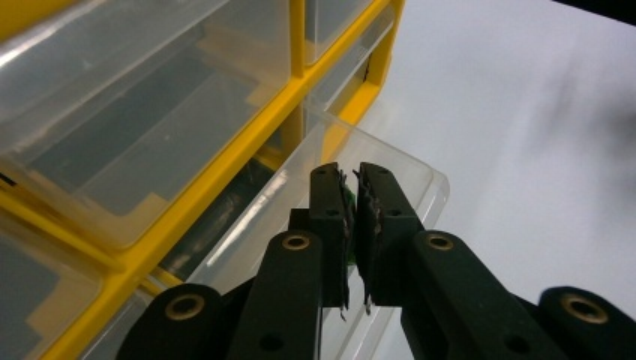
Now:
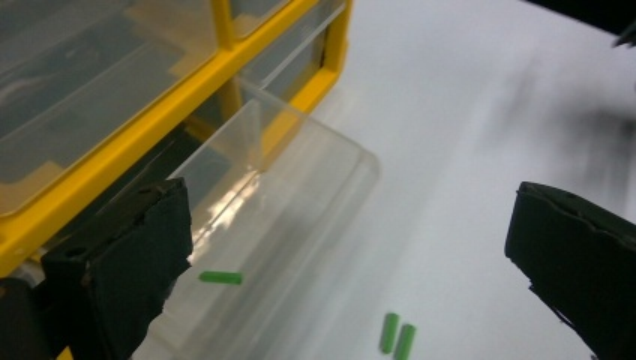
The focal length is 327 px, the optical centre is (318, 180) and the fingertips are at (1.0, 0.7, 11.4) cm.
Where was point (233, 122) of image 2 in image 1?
[302, 146]
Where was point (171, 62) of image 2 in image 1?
[246, 92]
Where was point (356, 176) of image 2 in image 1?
[428, 196]
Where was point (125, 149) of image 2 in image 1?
[215, 179]
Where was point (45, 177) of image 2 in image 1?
[153, 210]
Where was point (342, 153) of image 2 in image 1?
[412, 173]
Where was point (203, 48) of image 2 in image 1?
[276, 77]
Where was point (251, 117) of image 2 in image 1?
[317, 139]
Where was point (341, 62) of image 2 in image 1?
[384, 75]
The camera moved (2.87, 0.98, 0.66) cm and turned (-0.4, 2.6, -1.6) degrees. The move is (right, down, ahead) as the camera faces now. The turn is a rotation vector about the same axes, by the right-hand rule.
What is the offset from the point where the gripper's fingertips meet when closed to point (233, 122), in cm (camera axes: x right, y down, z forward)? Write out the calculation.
Match in image 1: (302, 146)
Lens distortion: small
With the camera's turn undone = (302, 146) rotated by (0.4, -2.6, 1.6) degrees = (288, 143)
Parallax in x = 288 − 233 = 55 px
Pixels from centre = 288 − 318 = -30 px
Depth = (focal length × move right − pixels from centre × move ahead) ÷ parallax = (327 × 2.87 − (-30) × 0.66) ÷ 55 = (938.49 − (-19.8)) ÷ 55 = 958.29 ÷ 55 = 17.4 cm
Right of the camera = (x − centre x) × depth ÷ focal length = (233 − 318) × 17.4 ÷ 327 = -4.5 cm
Down from the camera = (y − centre y) × depth ÷ focal length = (122 − 180) × 17.4 ÷ 327 = -3.1 cm
From the fingertips = (right, down, depth) − fingertips = (-4.5, -3.1, 17.4) − (1.0, 0.7, 11.4) = (-5.5, -3.8, 6.0) cm
Between the fingers? no
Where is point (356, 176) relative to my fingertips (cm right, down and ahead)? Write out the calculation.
Match in image 1: (428, 196)
Lens distortion: small
With the camera's turn undone = (428, 196) rotated by (0.4, -2.6, 1.6) degrees = (411, 196)
Parallax in x = 411 − 356 = 55 px
Pixels from centre = 411 − 318 = 93 px
Depth = (focal length × move right − pixels from centre × move ahead) ÷ parallax = (327 × 2.87 − 93 × 0.66) ÷ 55 = (938.49 − 61.38) ÷ 55 = 877.11 ÷ 55 = 15.9 cm
Right of the camera = (x − centre x) × depth ÷ focal length = (356 − 318) × 15.9 ÷ 327 = 1.8 cm
Down from the camera = (y − centre y) × depth ÷ focal length = (176 − 180) × 15.9 ÷ 327 = -0.2 cm
From the fingertips = (right, down, depth) − fingertips = (1.8, -0.2, 15.9) − (1.0, 0.7, 11.4) = (0.8, -0.9, 4.5) cm
Between the fingers? no
